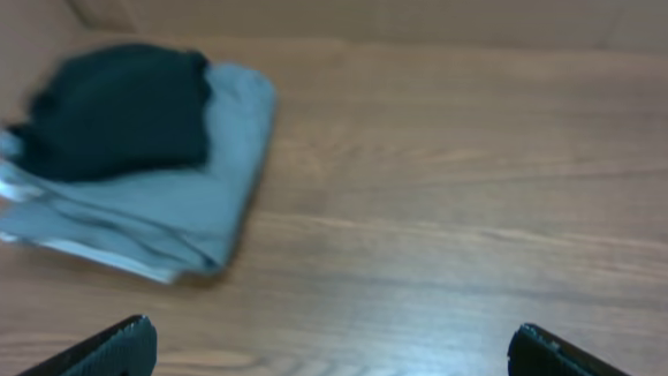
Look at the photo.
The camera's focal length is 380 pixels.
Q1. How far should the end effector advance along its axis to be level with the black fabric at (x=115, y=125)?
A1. approx. 28.4cm

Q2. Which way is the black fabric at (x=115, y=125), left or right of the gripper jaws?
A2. left

